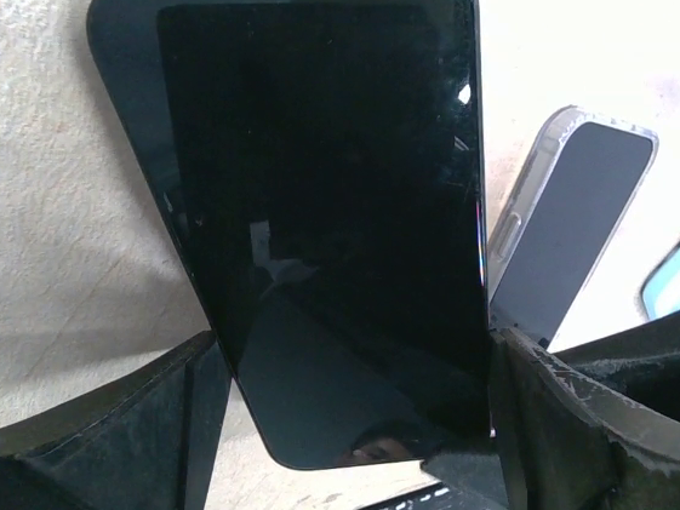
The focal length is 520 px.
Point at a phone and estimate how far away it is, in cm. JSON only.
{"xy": [286, 64], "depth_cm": 10.0}
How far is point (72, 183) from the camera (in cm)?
10.9
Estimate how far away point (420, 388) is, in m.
0.148
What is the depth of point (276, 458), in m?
0.161
